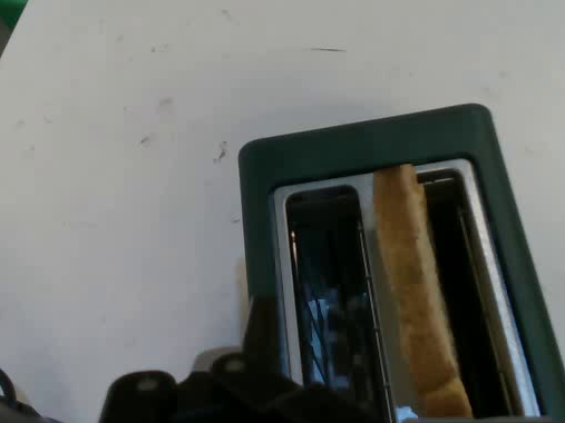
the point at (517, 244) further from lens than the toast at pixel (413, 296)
yes
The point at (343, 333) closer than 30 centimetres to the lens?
no
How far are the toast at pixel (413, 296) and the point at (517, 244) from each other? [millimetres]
roughly 82 millimetres
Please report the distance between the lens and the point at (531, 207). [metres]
roughly 0.473 metres
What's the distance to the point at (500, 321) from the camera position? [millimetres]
roughly 280 millimetres
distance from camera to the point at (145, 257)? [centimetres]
roughly 50.6 centimetres
